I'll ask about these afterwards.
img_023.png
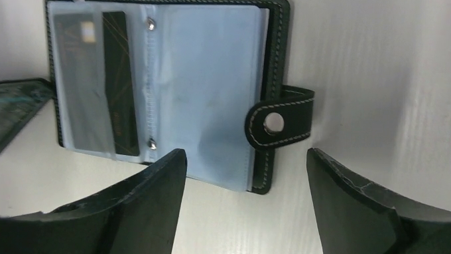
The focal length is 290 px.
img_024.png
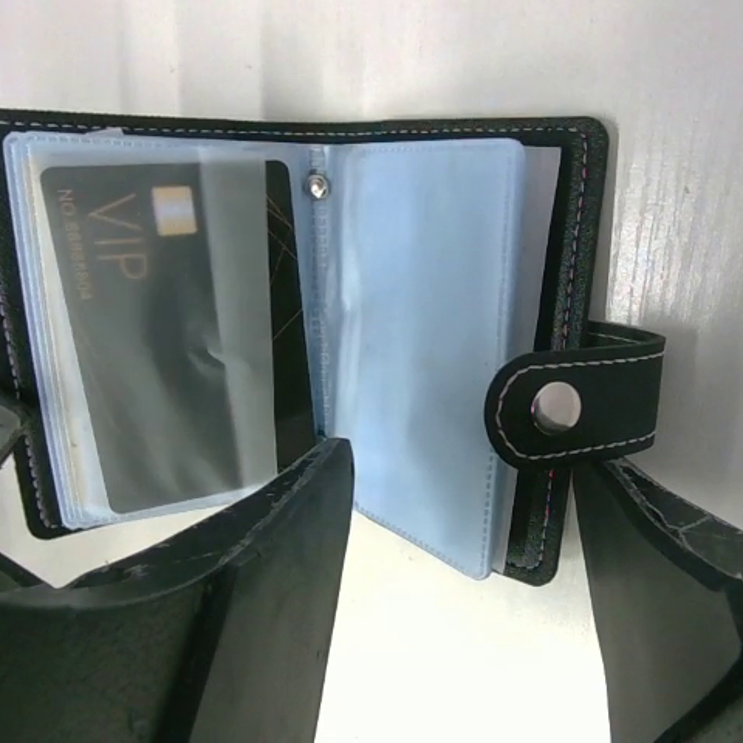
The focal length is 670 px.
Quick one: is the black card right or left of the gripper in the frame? left
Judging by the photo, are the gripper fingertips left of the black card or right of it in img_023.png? right
